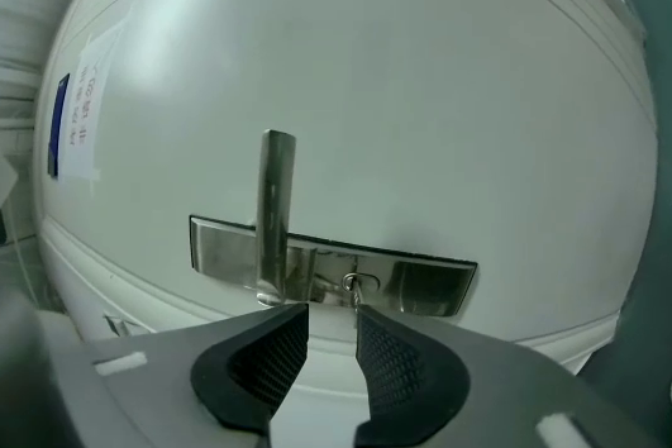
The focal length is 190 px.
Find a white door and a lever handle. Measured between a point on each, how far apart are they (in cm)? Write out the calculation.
White door: pixel (371, 63), depth ≈ 15.1 cm
Lever handle: pixel (276, 185), depth ≈ 12.5 cm
Offset across the image ≈ 14.6 cm
Depth offset = 15.1 - 12.5 = 2.6 cm
Total distance = √(offset across the image² + depth offset²) = √(14.6² + 2.6²) = 14.8 cm
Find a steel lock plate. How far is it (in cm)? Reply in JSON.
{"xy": [428, 282], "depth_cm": 18.9}
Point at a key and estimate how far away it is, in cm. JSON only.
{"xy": [356, 282], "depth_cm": 19.0}
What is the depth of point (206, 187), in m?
0.19
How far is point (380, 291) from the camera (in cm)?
19.2
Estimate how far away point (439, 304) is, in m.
0.20
